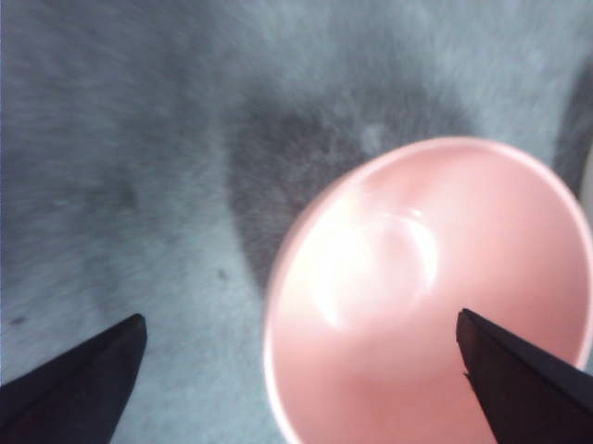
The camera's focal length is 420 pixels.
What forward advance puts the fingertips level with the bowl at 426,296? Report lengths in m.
0.062
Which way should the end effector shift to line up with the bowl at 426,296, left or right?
right
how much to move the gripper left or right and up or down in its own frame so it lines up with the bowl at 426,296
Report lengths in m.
0.055 right, 0.027 down
